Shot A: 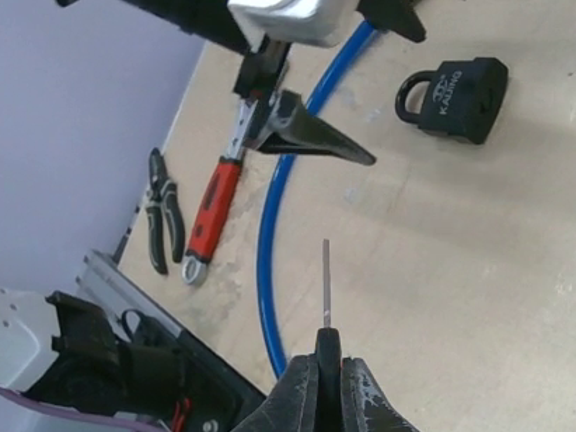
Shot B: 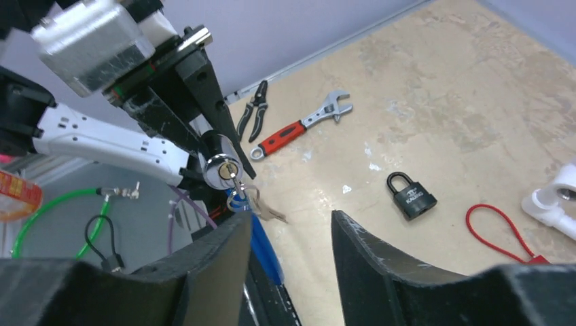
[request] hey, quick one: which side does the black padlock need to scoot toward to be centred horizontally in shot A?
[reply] left
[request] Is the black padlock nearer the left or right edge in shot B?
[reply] right
